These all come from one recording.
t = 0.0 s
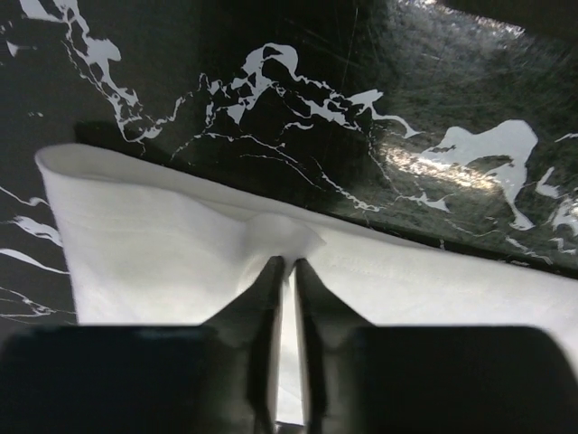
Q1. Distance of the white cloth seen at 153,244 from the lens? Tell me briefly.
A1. Roughly 14.6 cm from the viewpoint.

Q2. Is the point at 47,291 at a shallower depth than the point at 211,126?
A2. no

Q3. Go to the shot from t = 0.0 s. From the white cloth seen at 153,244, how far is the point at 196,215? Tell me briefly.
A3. Somewhere around 2.5 cm.

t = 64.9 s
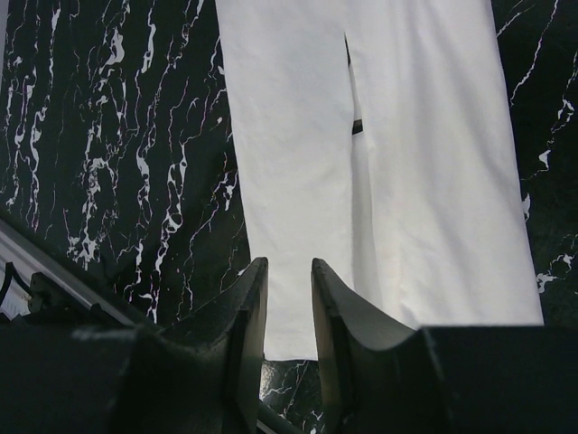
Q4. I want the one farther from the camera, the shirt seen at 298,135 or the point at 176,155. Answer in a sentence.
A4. That would be the point at 176,155.

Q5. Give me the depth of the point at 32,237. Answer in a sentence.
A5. I'd estimate 53.5 cm.

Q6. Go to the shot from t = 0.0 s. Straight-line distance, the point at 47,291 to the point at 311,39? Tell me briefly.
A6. Best guess: 19.5 cm.

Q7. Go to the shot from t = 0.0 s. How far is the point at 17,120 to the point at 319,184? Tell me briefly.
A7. Looks like 11.6 cm.

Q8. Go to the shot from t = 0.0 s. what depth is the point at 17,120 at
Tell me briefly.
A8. Close to 13.1 cm.

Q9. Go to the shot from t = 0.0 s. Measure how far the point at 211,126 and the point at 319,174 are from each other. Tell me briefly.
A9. Looks like 4.2 cm.

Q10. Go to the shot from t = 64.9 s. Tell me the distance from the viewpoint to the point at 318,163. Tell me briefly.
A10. Close to 31.0 cm.

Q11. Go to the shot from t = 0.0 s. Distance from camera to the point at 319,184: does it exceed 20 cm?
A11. no

